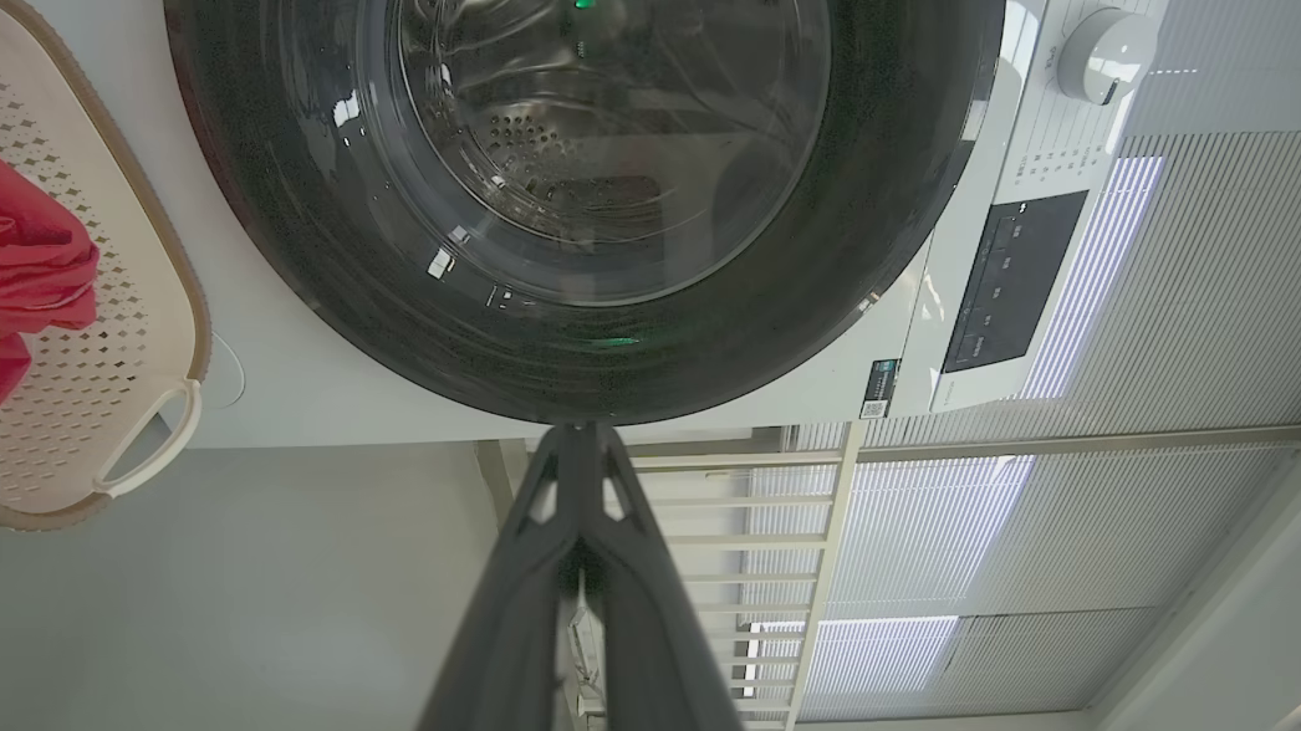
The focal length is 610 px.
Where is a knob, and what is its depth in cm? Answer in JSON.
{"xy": [1110, 51], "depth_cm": 38.6}
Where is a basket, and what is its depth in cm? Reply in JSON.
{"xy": [15, 468], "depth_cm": 39.6}
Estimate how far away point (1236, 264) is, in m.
1.537
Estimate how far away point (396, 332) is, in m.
0.464
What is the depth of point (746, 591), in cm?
232.8
